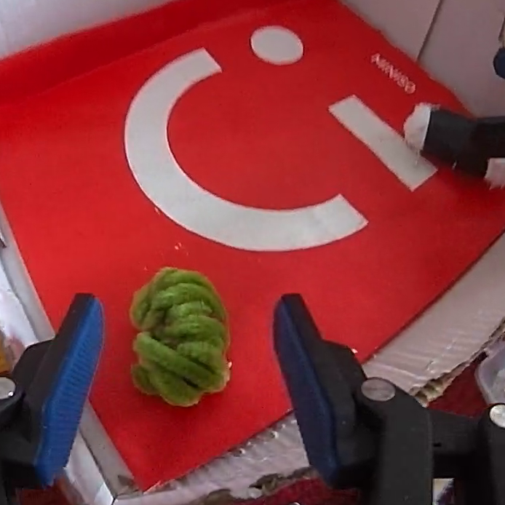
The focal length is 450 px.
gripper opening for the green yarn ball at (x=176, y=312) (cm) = 2.8
